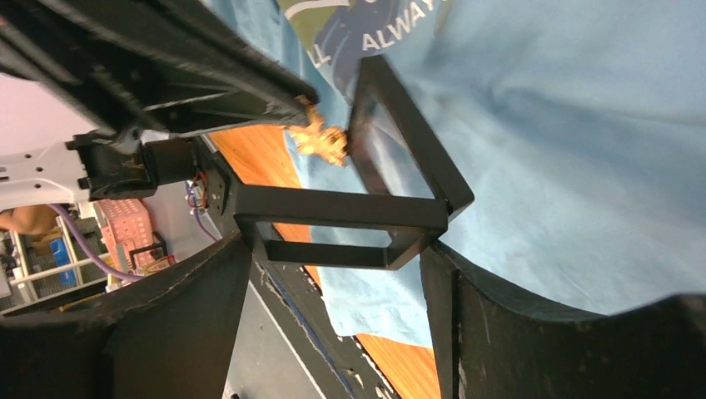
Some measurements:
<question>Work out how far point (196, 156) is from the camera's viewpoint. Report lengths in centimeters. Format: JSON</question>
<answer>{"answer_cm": 50.4}</answer>
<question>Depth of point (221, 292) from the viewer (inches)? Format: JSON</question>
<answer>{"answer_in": 4.5}</answer>
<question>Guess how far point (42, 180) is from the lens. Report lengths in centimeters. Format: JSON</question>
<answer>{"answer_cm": 38.2}</answer>
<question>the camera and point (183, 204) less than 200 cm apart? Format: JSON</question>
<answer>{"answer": true}</answer>
